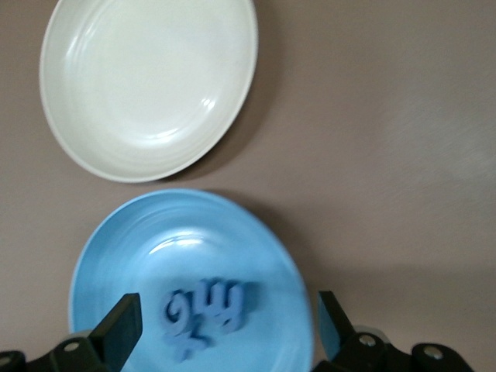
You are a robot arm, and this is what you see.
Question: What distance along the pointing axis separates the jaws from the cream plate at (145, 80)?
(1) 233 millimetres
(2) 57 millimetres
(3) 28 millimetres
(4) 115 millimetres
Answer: 4

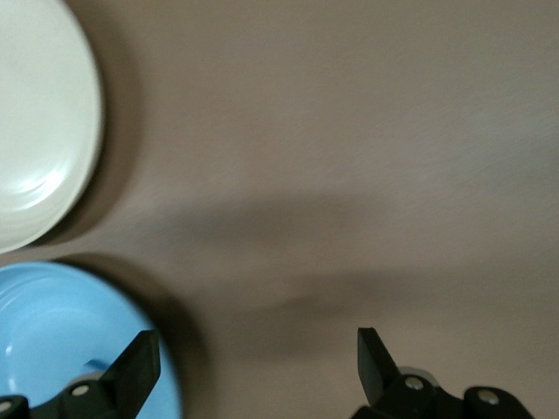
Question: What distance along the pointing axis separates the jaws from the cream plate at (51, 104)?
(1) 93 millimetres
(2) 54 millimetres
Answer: 1

